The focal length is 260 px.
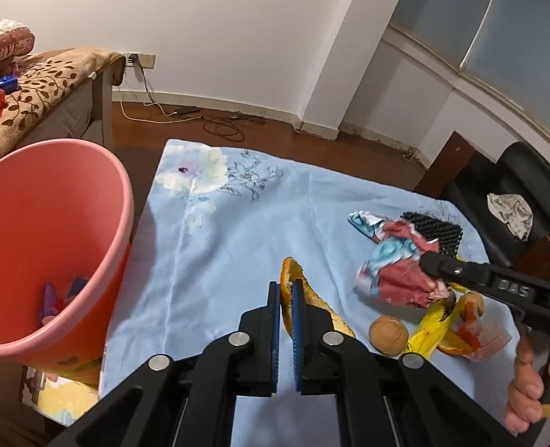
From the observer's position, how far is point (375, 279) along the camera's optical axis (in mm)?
205

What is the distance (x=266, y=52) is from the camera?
4.219 feet

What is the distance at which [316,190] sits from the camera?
31.1 cm

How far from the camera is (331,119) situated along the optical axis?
1585 mm

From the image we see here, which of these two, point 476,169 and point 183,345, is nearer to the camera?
point 183,345

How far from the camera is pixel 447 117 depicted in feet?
5.75

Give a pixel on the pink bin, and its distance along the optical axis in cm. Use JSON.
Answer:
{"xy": [87, 180], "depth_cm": 20.8}

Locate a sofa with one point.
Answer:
(32, 113)

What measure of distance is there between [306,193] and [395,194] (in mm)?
154

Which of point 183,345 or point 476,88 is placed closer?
point 183,345

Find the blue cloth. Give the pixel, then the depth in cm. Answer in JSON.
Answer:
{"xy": [221, 239], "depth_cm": 22.4}

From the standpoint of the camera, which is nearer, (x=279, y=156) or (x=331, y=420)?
(x=331, y=420)

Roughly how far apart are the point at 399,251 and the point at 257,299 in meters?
0.12

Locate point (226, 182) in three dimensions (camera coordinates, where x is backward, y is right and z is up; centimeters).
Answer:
(-26.8, -5.1, 4.3)

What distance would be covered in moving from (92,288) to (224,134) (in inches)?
51.83

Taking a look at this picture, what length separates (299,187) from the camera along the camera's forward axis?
0.995 ft

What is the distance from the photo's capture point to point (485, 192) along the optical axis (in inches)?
41.08

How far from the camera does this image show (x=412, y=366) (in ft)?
0.19

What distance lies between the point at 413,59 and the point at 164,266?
209.7cm

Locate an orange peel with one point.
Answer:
[314,302]

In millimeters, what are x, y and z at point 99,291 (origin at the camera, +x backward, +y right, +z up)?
(-125, -105, -40)
